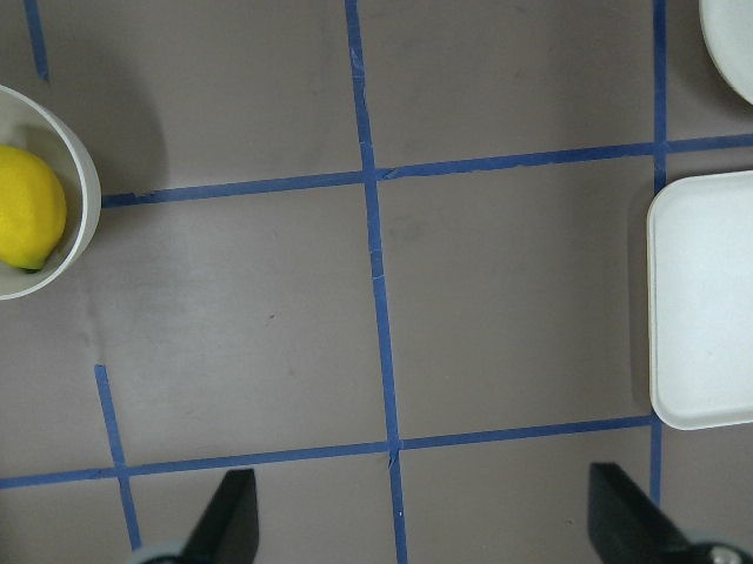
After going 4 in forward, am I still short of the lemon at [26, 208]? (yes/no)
yes
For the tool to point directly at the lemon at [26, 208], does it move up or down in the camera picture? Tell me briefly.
Move the hand up.
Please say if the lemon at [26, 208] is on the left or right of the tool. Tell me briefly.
Easy: left.
